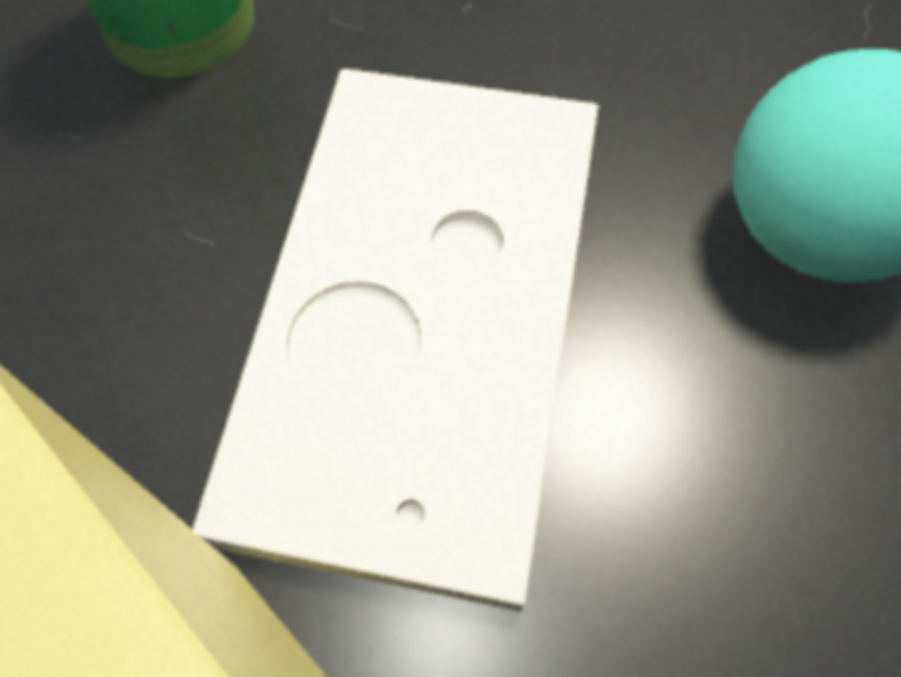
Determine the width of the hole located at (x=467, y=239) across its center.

About 2.3cm.

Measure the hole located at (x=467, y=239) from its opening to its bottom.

About 0.6cm.

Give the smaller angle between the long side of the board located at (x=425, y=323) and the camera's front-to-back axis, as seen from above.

About 11 deg.

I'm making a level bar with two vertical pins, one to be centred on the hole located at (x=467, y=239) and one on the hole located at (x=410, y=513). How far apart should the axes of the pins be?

About 8.7cm.

